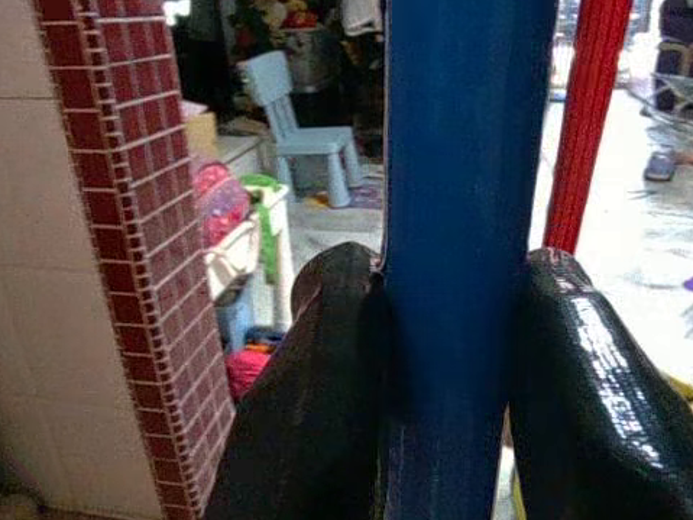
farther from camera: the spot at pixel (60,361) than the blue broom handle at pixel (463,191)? yes
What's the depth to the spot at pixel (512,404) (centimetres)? The camera is 8.6 centimetres from the spot at pixel (512,404).
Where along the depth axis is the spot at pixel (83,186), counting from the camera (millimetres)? Roughly 813 millimetres from the viewpoint.
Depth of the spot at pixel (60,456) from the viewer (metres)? I'd estimate 1.051 metres.
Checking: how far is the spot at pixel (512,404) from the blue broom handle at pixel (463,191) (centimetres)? Roughly 3.4 centimetres in a straight line.
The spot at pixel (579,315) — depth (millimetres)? It's 74 millimetres away.
